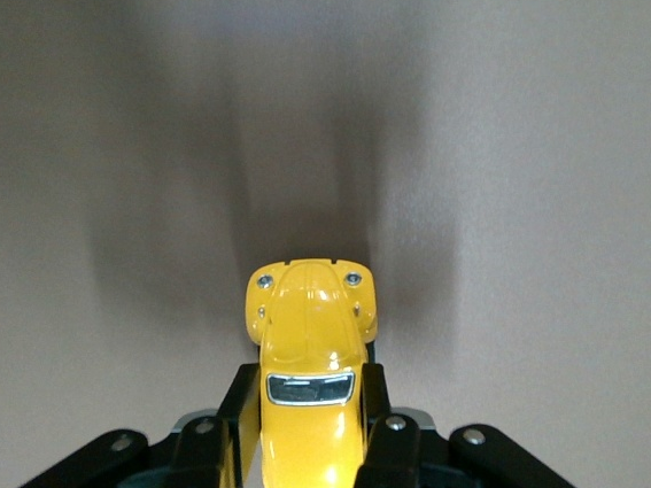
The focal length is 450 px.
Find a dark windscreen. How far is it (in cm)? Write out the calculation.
Location: (309, 388)
Edges: (268, 391), (352, 388)
Size in pixels = √((352 − 268)² + (391 − 388)²) = 84 px
Real size ≈ 2.6 cm
Depth = focal length × real size / size in pixels = 450 × 2.6 / 84 = 13.9 cm
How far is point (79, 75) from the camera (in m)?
0.154
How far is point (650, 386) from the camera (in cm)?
17.9
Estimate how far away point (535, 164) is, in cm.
16.0
